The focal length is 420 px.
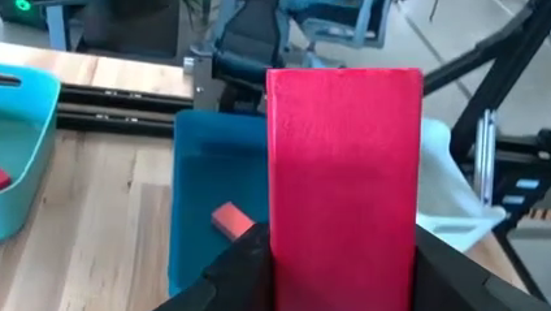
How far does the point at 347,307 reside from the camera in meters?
0.085

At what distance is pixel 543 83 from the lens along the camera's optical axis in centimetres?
322.8

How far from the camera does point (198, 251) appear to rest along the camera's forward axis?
0.449 metres

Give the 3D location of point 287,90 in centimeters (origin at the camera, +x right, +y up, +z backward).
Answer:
(0.2, 1.2, -8.2)

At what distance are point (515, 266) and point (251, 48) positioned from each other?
17.48 inches

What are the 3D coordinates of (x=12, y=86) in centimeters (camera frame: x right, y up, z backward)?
(-30.3, 7.9, -50.0)

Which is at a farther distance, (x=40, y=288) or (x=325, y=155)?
(x=40, y=288)

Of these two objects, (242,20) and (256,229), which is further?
(242,20)

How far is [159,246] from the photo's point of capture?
1.459ft

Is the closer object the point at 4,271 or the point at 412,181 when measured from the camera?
the point at 412,181

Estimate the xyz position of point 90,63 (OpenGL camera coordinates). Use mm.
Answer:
(-282, 140, -661)

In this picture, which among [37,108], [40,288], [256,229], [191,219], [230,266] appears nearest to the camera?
[230,266]

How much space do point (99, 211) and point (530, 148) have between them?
72.2 cm

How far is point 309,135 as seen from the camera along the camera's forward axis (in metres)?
0.083

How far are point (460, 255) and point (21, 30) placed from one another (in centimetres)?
260.8

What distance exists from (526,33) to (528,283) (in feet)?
1.064

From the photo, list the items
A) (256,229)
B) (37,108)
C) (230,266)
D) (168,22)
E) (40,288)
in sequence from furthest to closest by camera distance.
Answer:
(168,22) > (37,108) > (40,288) > (256,229) > (230,266)

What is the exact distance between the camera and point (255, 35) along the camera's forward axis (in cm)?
50.9

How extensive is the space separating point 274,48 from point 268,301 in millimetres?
456

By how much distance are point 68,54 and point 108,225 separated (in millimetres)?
347

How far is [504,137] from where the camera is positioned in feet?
2.469

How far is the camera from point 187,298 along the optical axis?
66 millimetres

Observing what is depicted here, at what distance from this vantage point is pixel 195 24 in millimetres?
2429
